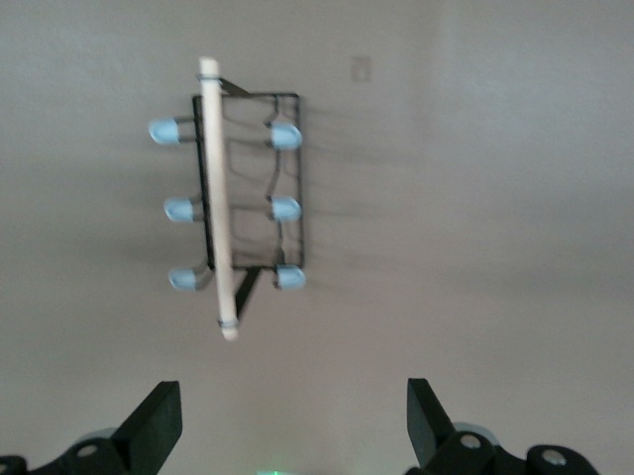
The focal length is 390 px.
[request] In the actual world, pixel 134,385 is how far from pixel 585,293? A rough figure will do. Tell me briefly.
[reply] Straight line: 27 inches.
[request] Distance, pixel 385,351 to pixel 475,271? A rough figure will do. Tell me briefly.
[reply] approx 7 inches
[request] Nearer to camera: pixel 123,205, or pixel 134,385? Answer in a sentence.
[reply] Pixel 123,205 is closer to the camera.
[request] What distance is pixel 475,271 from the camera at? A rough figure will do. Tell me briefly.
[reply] 21 inches or so.
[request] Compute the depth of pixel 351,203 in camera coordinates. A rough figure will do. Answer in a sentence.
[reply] The depth is 20 inches.
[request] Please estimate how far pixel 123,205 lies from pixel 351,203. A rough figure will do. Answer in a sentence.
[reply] The distance is about 12 inches.
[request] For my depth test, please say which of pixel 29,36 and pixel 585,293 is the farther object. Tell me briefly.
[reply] Pixel 585,293, by depth.
